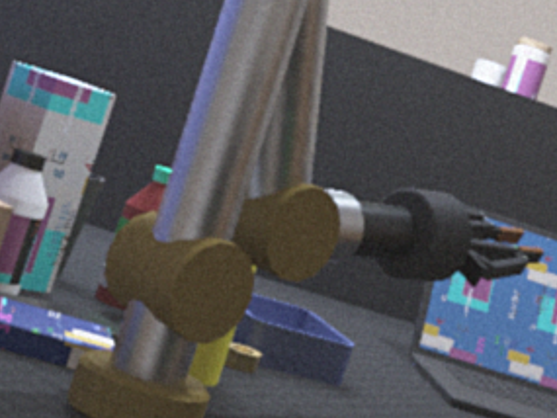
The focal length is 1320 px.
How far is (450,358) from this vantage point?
160.3 centimetres

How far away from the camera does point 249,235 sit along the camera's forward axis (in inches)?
37.05

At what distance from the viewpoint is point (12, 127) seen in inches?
48.89

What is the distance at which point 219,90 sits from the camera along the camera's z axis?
2.880 feet

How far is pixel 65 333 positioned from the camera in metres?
1.03

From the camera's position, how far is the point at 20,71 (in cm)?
124.9

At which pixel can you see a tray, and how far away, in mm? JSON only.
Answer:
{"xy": [294, 344], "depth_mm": 1268}

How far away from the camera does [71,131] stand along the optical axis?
4.068 ft

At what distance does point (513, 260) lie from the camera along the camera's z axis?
3.630 feet
